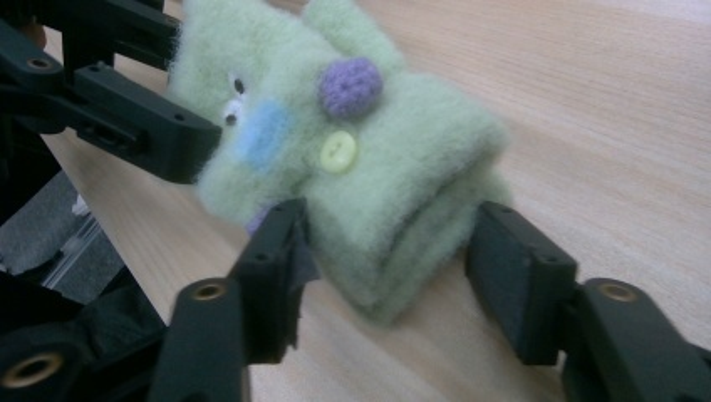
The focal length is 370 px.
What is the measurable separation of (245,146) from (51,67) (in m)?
0.058

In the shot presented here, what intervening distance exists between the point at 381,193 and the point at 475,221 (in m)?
0.025

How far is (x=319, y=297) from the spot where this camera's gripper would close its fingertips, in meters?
0.035

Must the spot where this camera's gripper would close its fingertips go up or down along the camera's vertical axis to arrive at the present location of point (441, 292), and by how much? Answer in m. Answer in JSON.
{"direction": "down", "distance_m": 0.020}

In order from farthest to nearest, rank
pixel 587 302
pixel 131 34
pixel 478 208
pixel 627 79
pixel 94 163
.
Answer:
pixel 94 163
pixel 131 34
pixel 627 79
pixel 478 208
pixel 587 302

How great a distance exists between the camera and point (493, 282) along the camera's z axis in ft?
0.257

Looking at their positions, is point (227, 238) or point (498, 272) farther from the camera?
point (227, 238)

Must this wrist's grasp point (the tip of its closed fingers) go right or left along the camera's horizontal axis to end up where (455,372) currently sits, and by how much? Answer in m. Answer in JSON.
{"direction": "right", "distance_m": 0.018}

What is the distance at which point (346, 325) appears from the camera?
0.378ft

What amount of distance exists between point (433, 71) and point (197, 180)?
97mm

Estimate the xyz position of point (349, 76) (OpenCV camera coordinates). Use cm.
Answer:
(-0.1, -3.0, 8.6)

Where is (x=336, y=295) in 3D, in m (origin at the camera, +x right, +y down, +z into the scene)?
(-0.006, 0.031, 0.121)

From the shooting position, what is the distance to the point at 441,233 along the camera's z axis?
8.8 cm

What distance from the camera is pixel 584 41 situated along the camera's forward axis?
0.412 ft

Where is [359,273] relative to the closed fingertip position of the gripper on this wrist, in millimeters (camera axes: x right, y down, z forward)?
(-8, 11, -25)

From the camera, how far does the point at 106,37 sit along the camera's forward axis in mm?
143

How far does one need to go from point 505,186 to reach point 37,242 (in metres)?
1.706

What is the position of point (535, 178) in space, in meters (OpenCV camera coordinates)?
(0.056, -0.007, 0.112)

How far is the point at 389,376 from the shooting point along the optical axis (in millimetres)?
104

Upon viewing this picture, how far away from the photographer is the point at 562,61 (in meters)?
0.125

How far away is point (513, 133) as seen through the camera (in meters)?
0.121

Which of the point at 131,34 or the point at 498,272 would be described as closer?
the point at 498,272

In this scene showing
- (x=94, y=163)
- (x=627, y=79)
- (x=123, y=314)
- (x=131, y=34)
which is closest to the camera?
(x=627, y=79)

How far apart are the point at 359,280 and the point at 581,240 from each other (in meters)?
0.063

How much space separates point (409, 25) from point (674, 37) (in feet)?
0.304

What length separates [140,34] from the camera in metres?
0.144
